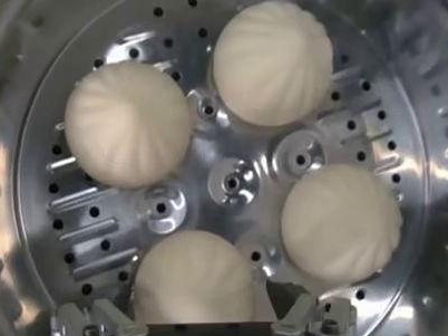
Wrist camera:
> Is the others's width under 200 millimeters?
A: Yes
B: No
A
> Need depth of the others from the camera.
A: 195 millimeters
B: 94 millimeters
A
